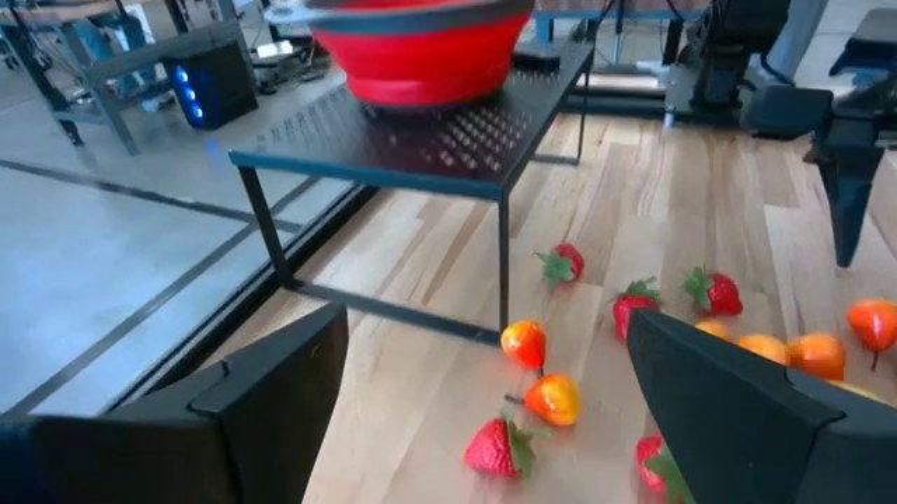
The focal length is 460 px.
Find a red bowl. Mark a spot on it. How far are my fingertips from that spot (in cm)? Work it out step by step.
Where the fingertips would meet: at (493, 335), depth: about 11.0 cm
Red bowl: at (425, 62), depth: about 31.9 cm
Ahead = object depth - fingertip depth = 31.9 - 11.0 = 20.9 cm
Right of the fingertips: about -2.8 cm
Down from the fingertips: about -15.6 cm
Straight-line distance = sqrt(ahead^2 + right^2 + down^2) = sqrt(20.9^2 + (-2.8)^2 + (-15.6)^2) = 26.2 cm
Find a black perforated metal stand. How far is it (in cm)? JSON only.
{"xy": [453, 153], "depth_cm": 30.3}
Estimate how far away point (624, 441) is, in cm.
27.6
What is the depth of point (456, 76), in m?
0.34
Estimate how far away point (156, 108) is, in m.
3.43
